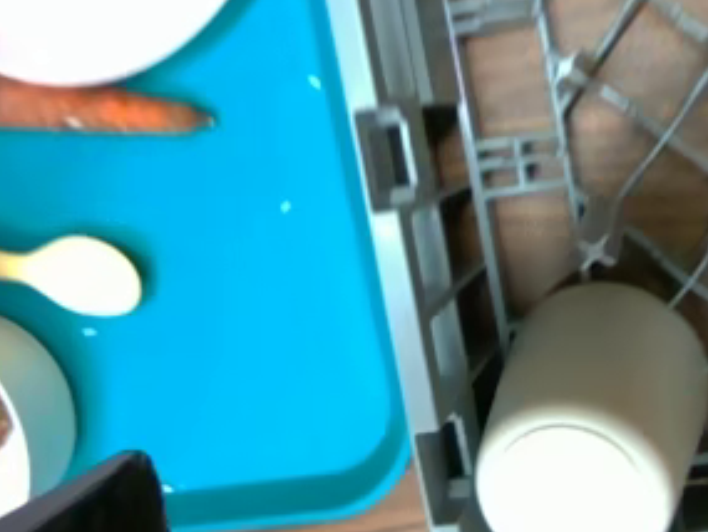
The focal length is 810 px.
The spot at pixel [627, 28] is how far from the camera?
28.2 centimeters.
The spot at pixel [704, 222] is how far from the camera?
28.7 centimeters.
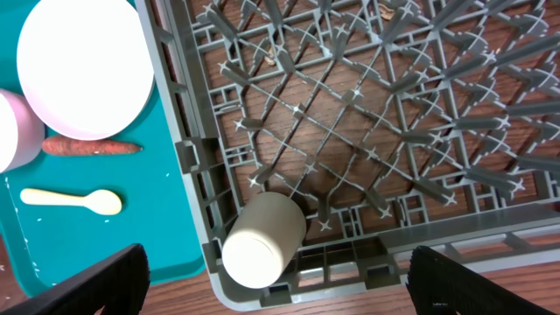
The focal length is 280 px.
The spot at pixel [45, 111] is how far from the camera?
36.0 centimeters.
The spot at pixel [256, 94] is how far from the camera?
33.2 centimeters.
